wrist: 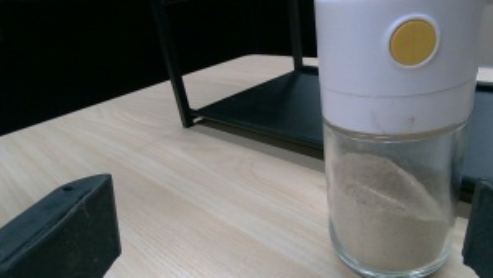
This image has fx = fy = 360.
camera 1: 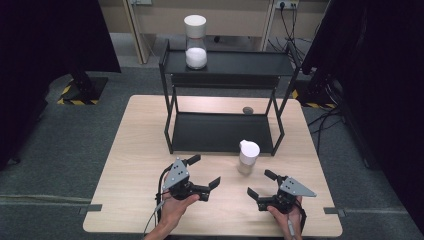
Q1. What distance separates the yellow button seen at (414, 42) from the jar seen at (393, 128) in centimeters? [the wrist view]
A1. 3.0 cm.

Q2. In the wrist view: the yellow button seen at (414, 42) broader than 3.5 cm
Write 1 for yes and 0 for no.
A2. 0

